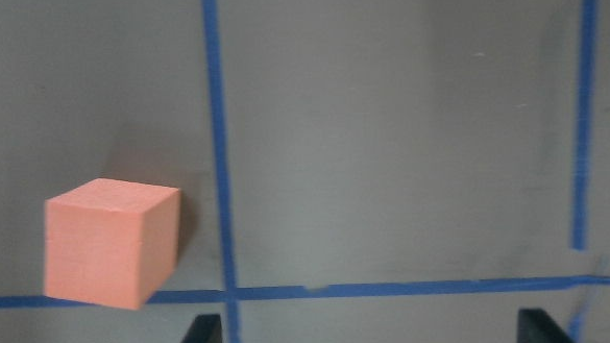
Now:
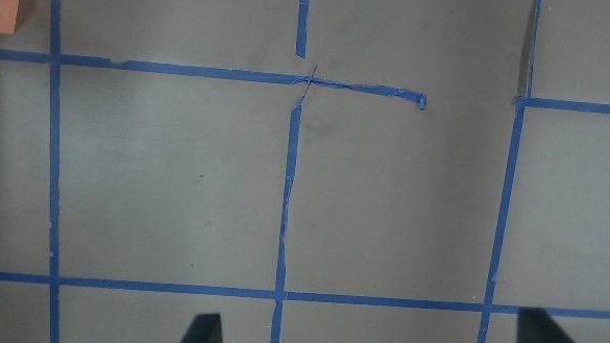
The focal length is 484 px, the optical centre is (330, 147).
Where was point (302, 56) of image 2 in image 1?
[581, 248]
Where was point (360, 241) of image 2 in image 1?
out of view
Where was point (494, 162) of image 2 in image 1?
out of view
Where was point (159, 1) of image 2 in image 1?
[365, 202]
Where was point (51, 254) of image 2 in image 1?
out of view
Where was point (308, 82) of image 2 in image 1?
[591, 284]
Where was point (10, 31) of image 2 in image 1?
[169, 268]
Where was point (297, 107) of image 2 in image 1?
[577, 321]
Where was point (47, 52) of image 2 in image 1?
[220, 288]
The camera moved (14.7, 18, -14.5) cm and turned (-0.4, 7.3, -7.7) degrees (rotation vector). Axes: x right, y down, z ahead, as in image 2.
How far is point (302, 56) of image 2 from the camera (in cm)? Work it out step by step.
In image 1: (581, 248)
Lens distortion: small
Without the rotation = (581, 248) rotated by (0.4, -7.3, 7.7) degrees = (493, 266)
Shift in y = 266 − 56 = 210 px
Pixels from centre = 266 − 147 = 119 px
Depth = (focal length × move down − pixels from centre × move ahead) / shift = (484 × 18 − 119 × (-14.5)) / 210 = (8712 − (-1725.5)) / 210 = 10437.5 / 210 = 49.7 cm
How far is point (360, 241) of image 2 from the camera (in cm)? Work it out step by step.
In image 1: out of view, so can't triangulate
Estimated depth ≈ 53.5 cm
